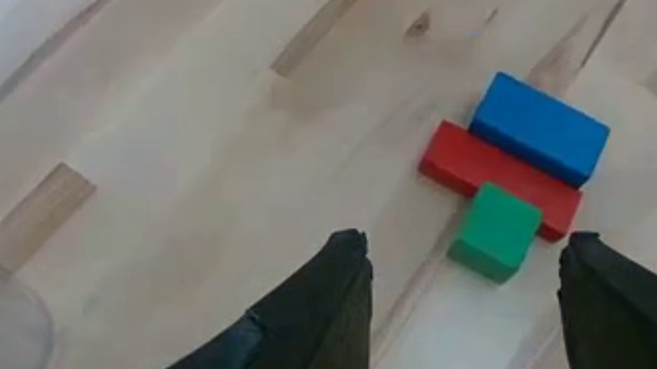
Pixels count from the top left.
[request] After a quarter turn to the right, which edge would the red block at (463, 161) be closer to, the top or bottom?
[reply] bottom
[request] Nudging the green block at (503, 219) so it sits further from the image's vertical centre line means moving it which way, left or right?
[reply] right
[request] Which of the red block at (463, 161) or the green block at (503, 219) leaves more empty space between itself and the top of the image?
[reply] the green block
